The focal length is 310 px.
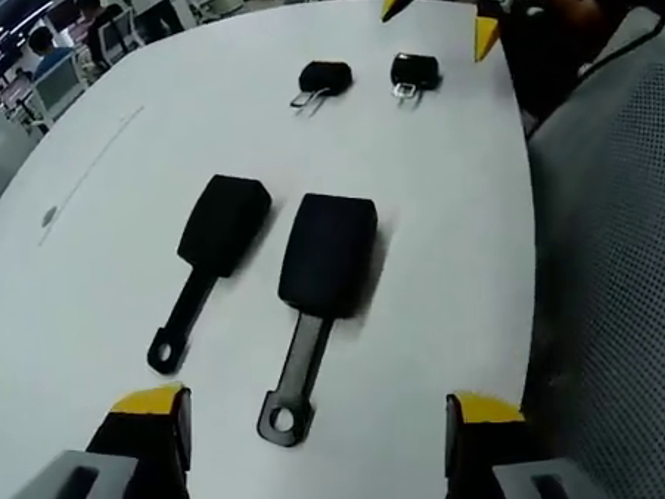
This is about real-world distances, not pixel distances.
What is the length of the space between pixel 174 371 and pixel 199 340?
1.18 inches

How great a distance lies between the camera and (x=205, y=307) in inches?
8.00

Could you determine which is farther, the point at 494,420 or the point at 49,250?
the point at 49,250

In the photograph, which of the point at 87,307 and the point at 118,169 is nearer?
the point at 87,307

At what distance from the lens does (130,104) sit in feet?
1.33

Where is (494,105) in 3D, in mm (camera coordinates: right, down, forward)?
(167, -143, 260)

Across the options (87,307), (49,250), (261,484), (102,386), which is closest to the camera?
(261,484)

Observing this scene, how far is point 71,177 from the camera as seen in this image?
335 millimetres

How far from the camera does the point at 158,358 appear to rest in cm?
18.4

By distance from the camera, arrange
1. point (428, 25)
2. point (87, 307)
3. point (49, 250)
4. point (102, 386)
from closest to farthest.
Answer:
point (102, 386)
point (87, 307)
point (49, 250)
point (428, 25)

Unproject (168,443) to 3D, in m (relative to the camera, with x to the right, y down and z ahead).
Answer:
(-0.045, 0.055, 0.066)

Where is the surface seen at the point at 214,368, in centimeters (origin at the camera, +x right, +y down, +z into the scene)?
(-7.5, 7.8, 18.1)

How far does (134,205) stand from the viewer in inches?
10.58

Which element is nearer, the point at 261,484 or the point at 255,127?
the point at 261,484

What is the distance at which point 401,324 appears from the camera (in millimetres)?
179

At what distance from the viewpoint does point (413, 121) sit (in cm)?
26.2

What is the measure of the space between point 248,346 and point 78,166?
0.41 meters

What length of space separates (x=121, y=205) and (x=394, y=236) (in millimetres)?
276

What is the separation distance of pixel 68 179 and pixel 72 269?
201 mm

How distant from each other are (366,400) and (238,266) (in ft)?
0.41

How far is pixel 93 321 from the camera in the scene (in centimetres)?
21.0

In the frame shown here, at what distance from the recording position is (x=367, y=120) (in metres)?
0.27

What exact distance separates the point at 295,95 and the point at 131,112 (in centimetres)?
29.2
